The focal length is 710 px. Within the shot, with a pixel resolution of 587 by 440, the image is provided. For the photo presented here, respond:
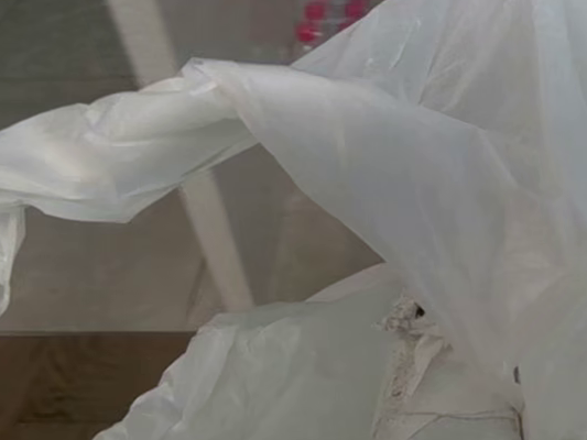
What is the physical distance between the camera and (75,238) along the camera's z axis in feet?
3.778

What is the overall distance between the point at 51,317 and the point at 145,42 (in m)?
0.490

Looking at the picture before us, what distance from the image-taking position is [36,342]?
3.320 ft

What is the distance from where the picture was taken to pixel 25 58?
1.576m

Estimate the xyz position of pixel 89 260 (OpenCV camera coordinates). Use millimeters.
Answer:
(-288, 61, 1114)

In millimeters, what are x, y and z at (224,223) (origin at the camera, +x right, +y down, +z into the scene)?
(-75, 5, 855)

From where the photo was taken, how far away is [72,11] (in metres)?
1.703

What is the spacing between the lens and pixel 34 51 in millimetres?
1596

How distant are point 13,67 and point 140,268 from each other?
2.228 ft

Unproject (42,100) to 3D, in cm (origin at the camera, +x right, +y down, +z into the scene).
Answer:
(-45.2, -21.9, 145.0)

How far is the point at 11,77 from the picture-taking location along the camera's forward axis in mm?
1531

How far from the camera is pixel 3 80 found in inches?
59.86

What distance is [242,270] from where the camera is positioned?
2.971 feet

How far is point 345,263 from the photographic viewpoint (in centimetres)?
101.6
